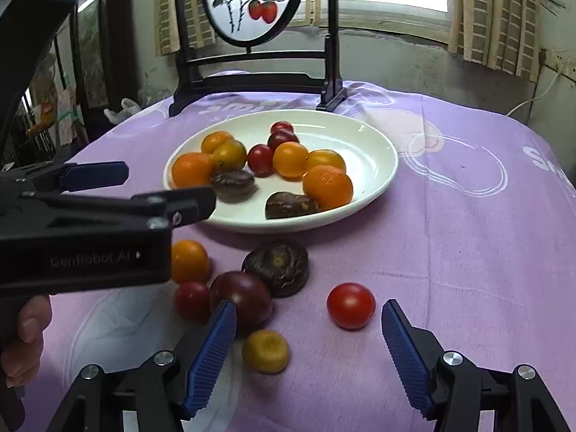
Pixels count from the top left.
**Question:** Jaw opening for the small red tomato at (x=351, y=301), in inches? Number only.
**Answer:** 1.2

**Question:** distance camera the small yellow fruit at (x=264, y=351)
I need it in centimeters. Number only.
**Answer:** 14.2

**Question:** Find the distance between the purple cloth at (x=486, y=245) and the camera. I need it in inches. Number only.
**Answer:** 8.4

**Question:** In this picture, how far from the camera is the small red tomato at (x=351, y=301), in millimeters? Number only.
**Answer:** 163

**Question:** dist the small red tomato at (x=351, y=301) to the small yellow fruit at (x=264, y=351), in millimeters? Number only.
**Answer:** 60

